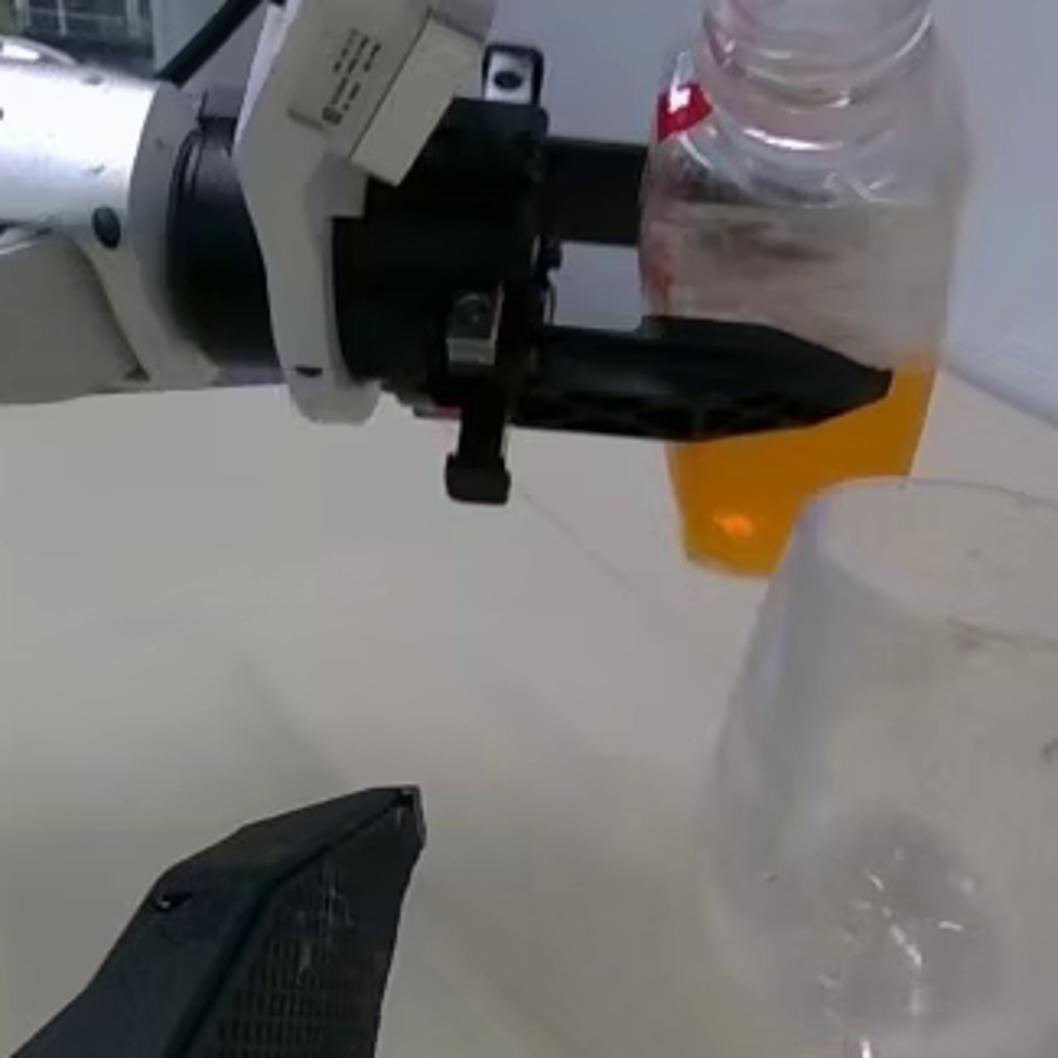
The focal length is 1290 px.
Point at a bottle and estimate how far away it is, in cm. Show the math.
Position in the image: (808, 174)
Edge pixels: (642, 247), (952, 247)
Size in the image = 952 - 642 = 310 px
Physical size ~ 6.1 cm
Distance = focal length * physical size / size in the image = 1290 * 6.1 / 310 = 25.4 cm
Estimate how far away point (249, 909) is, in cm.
7.3
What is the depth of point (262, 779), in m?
0.391
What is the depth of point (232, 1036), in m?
0.068
